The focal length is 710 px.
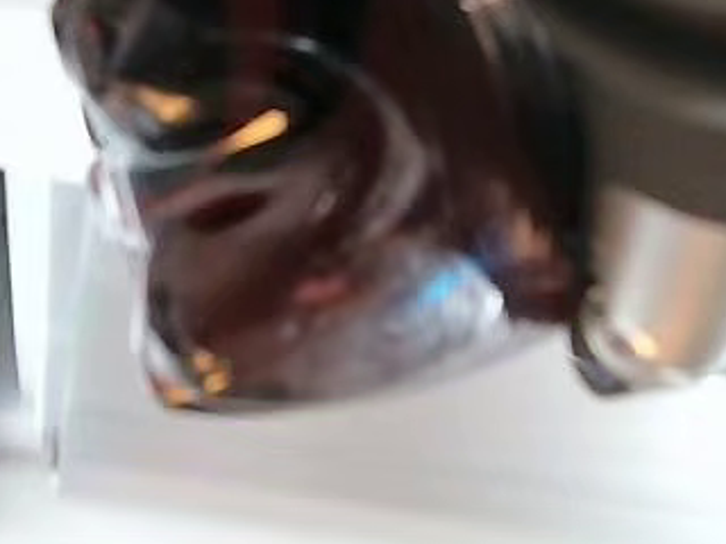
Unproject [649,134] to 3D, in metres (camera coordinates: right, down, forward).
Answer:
(0.027, -0.013, 0.069)

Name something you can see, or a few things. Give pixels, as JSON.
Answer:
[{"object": "cola bottle", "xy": [296, 150]}]

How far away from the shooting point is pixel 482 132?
9.0cm

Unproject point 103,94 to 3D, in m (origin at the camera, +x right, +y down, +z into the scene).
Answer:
(-0.034, -0.023, 0.088)

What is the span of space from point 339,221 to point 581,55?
0.115ft

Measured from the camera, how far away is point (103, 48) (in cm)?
8.7

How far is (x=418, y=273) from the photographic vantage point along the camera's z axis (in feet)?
0.30

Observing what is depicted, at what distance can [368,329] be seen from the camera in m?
0.09

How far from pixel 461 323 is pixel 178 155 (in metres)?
0.04

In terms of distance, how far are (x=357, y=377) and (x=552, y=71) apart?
4.6cm

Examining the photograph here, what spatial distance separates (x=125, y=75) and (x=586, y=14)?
0.182 ft

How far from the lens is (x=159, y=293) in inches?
3.65

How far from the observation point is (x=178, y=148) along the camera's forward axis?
3.48 inches

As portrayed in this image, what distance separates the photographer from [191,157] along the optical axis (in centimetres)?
8.9

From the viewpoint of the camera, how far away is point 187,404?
95 mm
